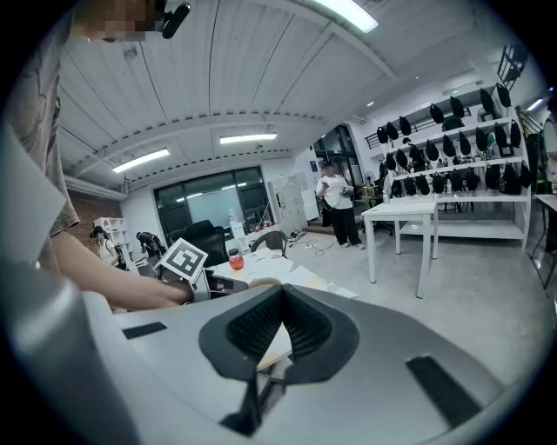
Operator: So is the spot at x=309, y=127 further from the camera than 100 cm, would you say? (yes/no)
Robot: yes
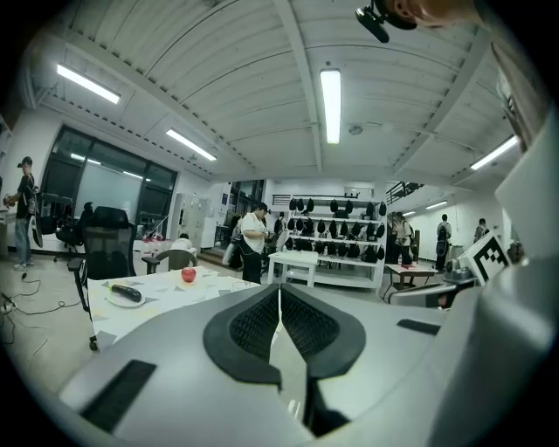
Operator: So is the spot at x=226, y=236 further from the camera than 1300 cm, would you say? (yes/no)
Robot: no
